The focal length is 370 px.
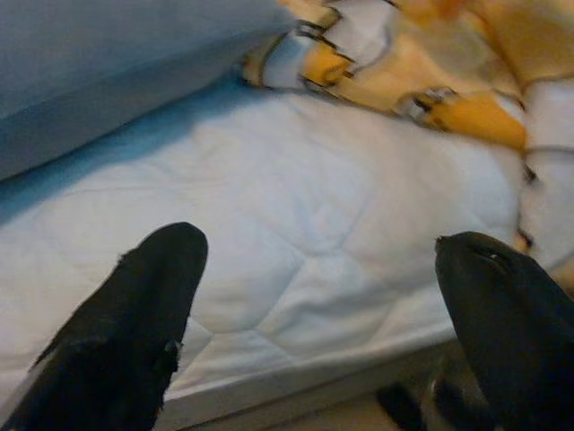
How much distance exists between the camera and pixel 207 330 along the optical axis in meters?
0.323

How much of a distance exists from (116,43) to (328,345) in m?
0.330

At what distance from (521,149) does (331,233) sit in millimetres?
219

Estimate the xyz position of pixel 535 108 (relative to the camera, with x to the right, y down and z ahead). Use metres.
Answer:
(0.245, -0.107, 0.366)

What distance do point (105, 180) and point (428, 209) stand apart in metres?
0.319

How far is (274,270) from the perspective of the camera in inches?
13.13

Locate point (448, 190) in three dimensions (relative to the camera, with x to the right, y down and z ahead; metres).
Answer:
(0.159, -0.025, 0.370)

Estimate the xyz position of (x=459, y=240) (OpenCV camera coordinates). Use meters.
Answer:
(0.043, 0.006, 0.094)

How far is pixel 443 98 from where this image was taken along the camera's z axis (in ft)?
1.273

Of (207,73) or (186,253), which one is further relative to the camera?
(207,73)

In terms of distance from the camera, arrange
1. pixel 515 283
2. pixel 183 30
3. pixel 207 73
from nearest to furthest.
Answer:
pixel 515 283 → pixel 183 30 → pixel 207 73

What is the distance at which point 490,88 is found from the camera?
0.394m

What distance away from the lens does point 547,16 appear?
371mm

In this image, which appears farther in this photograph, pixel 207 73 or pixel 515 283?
pixel 207 73

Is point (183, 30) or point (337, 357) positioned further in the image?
point (337, 357)

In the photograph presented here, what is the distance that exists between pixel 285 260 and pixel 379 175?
5.11 inches

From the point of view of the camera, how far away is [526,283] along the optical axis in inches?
2.87

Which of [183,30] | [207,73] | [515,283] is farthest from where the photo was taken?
[207,73]

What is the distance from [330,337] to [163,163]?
9.50 inches

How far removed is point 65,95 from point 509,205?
1.369 ft

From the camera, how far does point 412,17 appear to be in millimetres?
432

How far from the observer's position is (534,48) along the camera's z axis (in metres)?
0.381

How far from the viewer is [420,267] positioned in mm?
362
